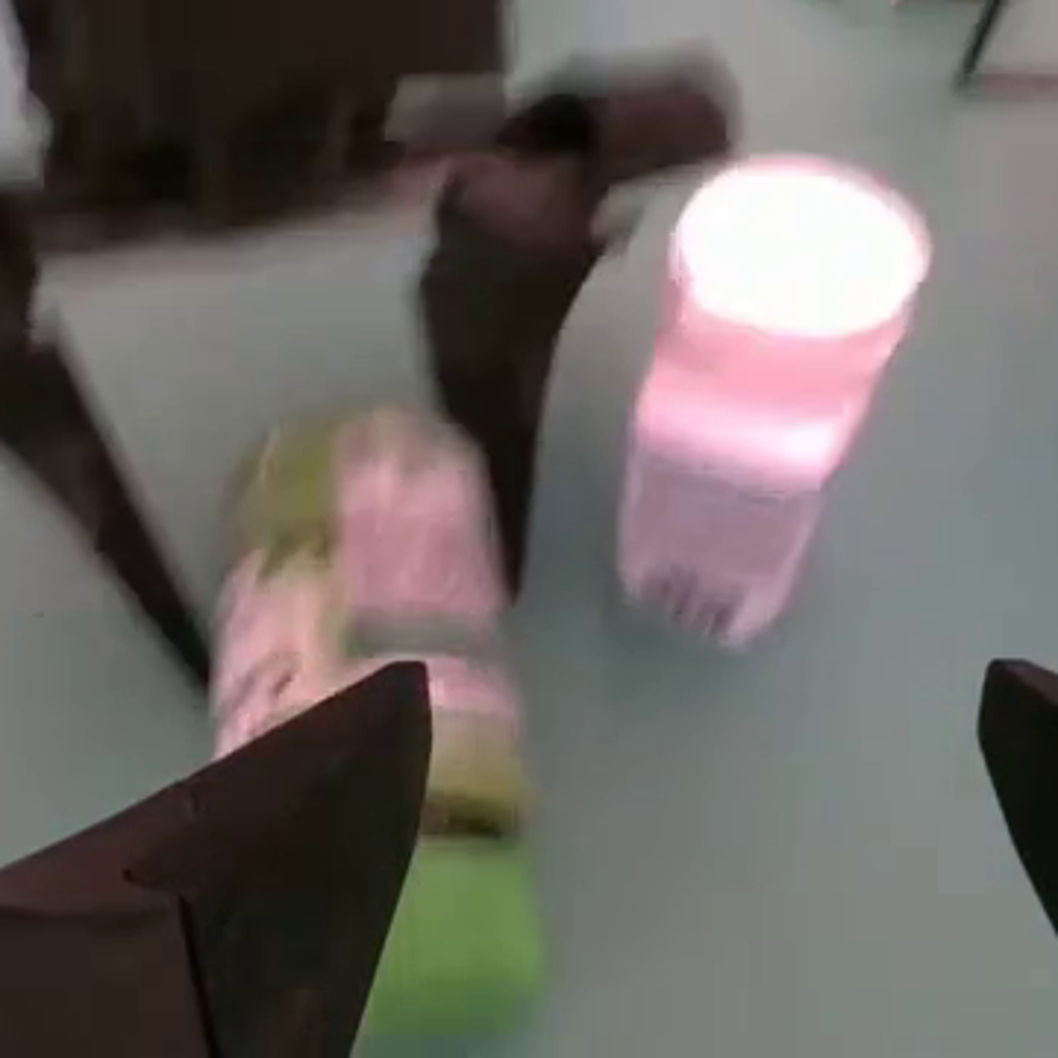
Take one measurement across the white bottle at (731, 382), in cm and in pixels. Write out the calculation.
Real size ≈ 3.5 cm
Endpoints: (658, 350), (854, 436)
Size in the image = √((854 - 658)² + (436 - 350)²) = 214 px
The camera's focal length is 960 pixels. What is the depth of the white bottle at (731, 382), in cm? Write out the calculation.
Distance from the camera = focal length × real size / size in the image = 960 × 3.5 / 214 = 15.7 cm
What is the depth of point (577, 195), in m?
0.175
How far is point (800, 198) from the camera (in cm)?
15.3
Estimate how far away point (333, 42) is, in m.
0.114
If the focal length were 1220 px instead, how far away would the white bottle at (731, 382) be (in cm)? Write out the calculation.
Distance from the camera = focal length × real size / size in the image = 1220 × 3.5 / 214 = 20.0 cm
